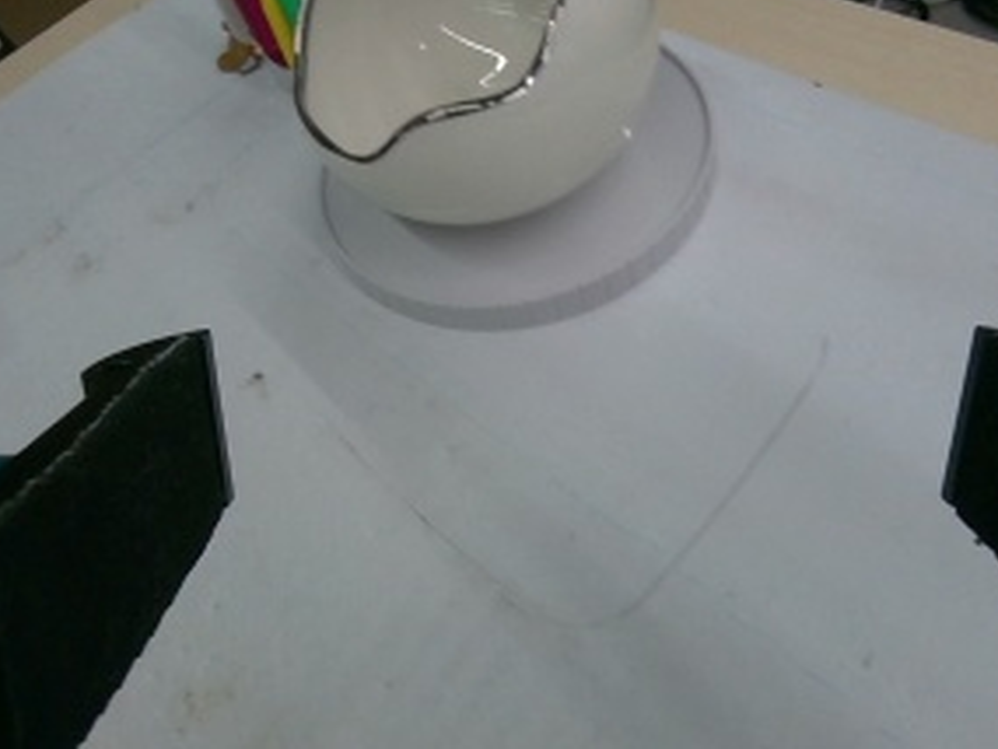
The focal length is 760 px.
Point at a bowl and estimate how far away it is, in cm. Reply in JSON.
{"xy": [470, 57], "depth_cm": 32.7}
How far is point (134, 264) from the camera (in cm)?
34.9
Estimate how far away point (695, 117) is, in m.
0.308
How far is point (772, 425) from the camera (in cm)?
24.4
